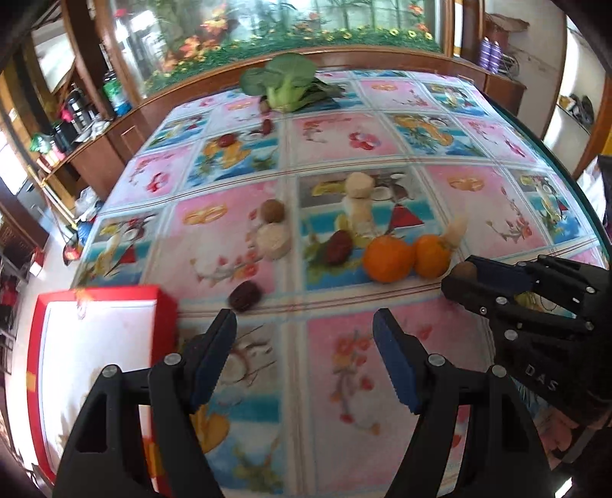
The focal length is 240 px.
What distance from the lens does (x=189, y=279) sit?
0.617 feet

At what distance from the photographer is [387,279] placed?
15.1 centimetres

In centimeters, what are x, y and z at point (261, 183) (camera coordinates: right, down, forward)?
(-4.5, -7.3, 24.1)

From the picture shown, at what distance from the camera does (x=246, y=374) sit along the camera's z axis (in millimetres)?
140

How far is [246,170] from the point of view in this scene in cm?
25.9

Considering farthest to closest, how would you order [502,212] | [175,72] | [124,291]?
[175,72], [502,212], [124,291]

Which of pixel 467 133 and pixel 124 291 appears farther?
pixel 467 133

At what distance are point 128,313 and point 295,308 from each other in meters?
0.15

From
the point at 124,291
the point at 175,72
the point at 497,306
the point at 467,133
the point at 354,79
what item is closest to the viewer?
the point at 497,306

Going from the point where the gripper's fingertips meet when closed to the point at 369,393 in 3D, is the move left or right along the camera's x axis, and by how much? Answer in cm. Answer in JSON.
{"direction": "right", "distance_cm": 4.1}

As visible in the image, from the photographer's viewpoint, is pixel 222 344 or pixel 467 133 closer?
pixel 222 344

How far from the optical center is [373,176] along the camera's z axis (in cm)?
22.6

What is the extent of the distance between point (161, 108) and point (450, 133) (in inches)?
52.79

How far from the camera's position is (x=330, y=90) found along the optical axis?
304mm

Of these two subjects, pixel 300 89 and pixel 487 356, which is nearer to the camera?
pixel 487 356

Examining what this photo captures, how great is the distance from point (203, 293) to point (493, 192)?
0.32 meters

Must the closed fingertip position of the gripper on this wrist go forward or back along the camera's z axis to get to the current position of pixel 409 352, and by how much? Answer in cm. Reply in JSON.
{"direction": "back", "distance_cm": 5.4}

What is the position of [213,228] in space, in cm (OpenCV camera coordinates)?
(-8.8, -2.4, 21.6)

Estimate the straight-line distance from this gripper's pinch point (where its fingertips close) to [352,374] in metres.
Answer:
0.05

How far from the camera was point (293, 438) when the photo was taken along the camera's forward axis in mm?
113

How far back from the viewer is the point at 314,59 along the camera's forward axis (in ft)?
2.81

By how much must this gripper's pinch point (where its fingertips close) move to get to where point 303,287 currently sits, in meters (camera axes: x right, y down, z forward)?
(0.000, -0.009, 0.041)

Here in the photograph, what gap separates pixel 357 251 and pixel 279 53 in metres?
1.18

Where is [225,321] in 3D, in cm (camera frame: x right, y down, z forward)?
(-3.6, 3.1, 10.1)

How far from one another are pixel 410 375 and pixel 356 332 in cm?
8.3

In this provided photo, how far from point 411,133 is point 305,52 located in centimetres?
97.4

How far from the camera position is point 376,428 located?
0.360ft
